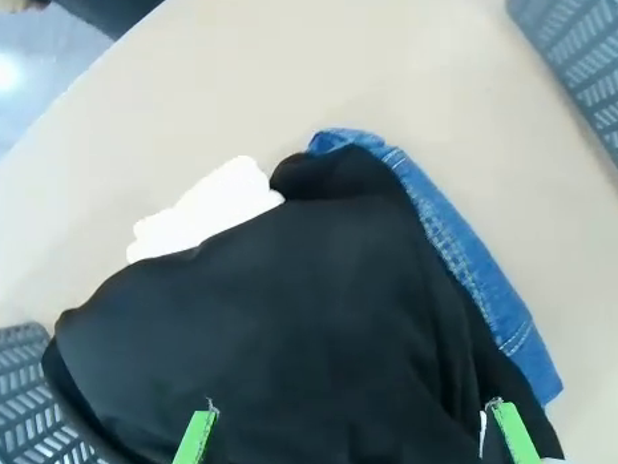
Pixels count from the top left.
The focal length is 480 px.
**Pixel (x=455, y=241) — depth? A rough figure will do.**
25cm

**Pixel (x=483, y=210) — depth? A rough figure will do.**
31cm

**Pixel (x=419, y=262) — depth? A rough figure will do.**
18cm

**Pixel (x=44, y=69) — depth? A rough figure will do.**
130cm

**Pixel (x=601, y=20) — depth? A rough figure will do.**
20cm

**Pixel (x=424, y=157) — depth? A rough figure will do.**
31cm

